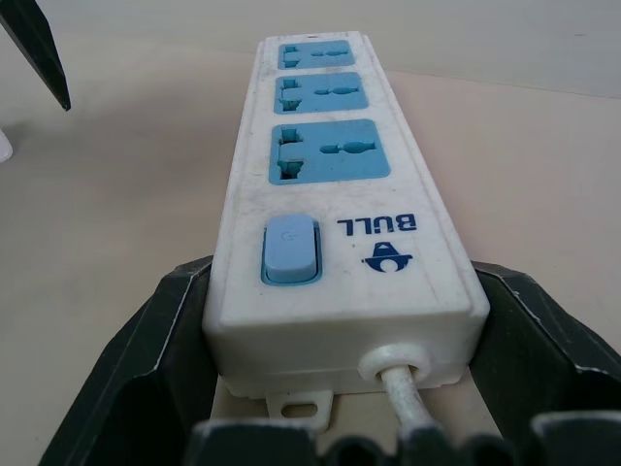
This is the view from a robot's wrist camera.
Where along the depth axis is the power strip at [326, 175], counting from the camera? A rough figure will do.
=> 0.10m
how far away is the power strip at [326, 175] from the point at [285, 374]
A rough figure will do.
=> 0.05m
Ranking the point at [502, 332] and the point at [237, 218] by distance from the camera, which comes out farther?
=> the point at [237, 218]
